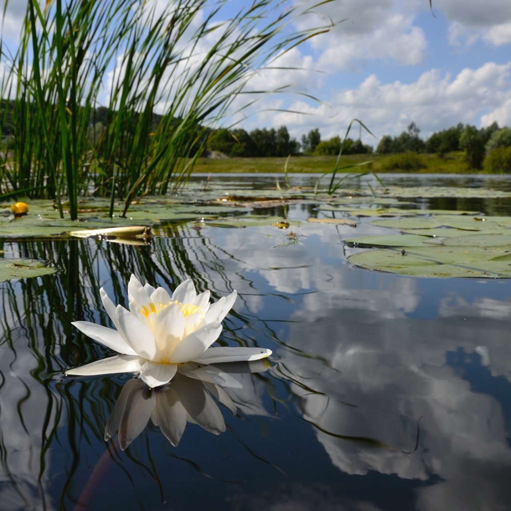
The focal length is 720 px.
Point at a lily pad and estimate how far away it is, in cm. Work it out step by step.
Location: (439, 222)
Edge pixels: (371, 222), (498, 224)
Size in pixels = √((498 − 371)² + (224 − 222)²) = 127 px
Physical size ≈ 18.9 cm
Depth = focal length × physical size ÷ size in pixels = 720 × 18.9 ÷ 127 = 107.1 cm
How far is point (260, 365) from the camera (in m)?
0.55
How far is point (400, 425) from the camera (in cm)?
50.0
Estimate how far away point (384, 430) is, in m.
0.50
